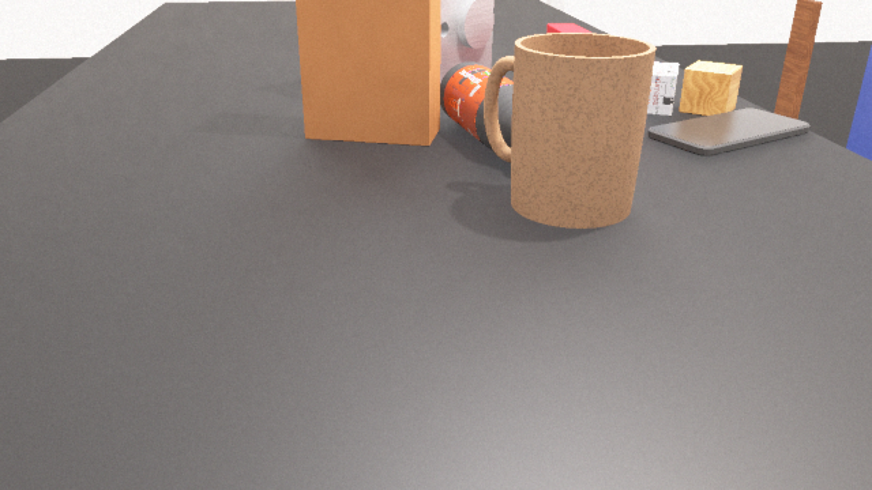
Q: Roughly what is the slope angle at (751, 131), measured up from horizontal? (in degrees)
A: 2
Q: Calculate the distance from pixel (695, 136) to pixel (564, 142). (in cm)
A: 23
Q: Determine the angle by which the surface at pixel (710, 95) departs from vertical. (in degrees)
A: 0
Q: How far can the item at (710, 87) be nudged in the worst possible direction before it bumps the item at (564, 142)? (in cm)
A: 24
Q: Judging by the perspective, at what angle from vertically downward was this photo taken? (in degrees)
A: 65
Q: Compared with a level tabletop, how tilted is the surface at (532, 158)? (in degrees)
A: 88
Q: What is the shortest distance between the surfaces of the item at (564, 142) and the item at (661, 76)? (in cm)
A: 22
